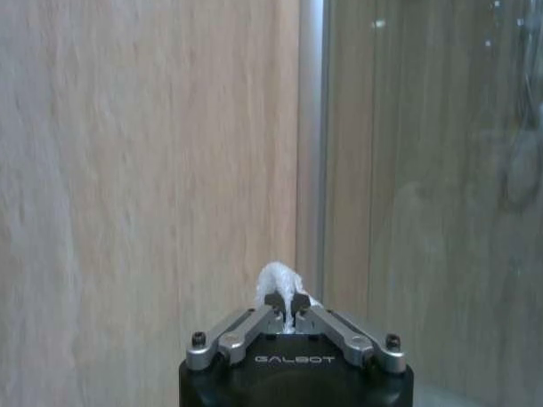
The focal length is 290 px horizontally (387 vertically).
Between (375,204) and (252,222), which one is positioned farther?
(375,204)

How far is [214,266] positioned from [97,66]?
0.633 ft

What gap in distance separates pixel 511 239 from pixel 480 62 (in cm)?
17.9

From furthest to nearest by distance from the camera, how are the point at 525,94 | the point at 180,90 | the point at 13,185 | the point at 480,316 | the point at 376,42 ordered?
the point at 376,42
the point at 480,316
the point at 525,94
the point at 180,90
the point at 13,185

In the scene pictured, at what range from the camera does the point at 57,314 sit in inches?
8.47

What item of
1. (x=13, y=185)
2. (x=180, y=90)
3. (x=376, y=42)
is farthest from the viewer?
(x=376, y=42)

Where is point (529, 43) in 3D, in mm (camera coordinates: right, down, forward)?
(315, -147, 355)

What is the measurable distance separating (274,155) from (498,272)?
0.326 metres

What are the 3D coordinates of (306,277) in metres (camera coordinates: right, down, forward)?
(0.061, 0.097, 0.504)

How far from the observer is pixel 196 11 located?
11.65 inches

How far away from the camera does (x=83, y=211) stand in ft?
0.735

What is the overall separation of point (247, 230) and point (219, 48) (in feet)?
0.563

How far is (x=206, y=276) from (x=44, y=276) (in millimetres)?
156

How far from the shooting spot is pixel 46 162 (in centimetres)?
20.3

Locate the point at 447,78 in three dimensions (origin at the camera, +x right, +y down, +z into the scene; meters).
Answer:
(0.244, -0.130, 0.402)

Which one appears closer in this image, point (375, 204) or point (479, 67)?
point (479, 67)

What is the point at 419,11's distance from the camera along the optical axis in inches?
16.36

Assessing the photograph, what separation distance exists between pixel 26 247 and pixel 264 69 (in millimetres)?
298

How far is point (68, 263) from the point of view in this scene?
0.218 metres

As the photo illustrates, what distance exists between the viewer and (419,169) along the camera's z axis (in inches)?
16.86

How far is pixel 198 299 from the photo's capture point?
326 mm

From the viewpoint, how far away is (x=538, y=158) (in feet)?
1.171

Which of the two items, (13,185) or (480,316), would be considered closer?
(13,185)
